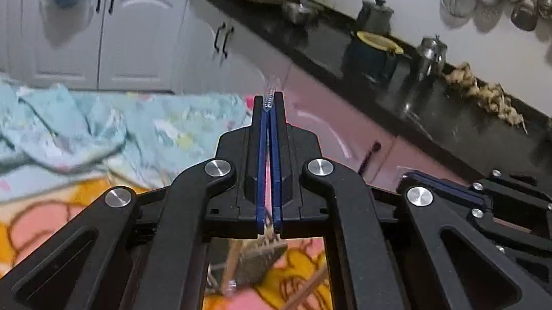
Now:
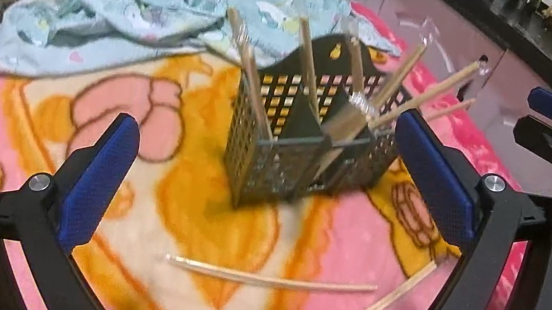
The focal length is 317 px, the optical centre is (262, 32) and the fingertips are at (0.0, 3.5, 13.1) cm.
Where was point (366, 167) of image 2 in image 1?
[254, 268]
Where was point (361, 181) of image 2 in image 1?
[250, 280]
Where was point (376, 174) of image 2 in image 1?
[264, 272]
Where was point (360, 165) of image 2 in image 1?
[248, 267]
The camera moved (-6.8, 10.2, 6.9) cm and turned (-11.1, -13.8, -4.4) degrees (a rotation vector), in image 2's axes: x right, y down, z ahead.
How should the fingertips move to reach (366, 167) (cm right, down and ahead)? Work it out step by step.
Match in image 1: (254, 268)
Lens distortion: too large to triangulate
Estimated depth ≈ 29.7 cm
Right of the camera ≈ 10.8 cm
Down from the camera ≈ 14.2 cm
From the fingertips = (right, down, depth) - fingertips = (10.8, 14.2, 29.7) - (0.0, 3.5, 13.1) = (10.8, 10.7, 16.6) cm
Is that point where the fingertips would close? no
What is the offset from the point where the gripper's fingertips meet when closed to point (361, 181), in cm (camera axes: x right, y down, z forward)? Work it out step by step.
Match in image 1: (250, 280)
Lens distortion: too large to triangulate
Estimated depth ≈ 31.7 cm
Right of the camera ≈ 11.1 cm
Down from the camera ≈ 16.9 cm
From the fingertips = (right, down, depth) - fingertips = (11.1, 16.9, 31.7) - (0.0, 3.5, 13.1) = (11.1, 13.4, 18.6) cm
Is that point where the fingertips would close? no
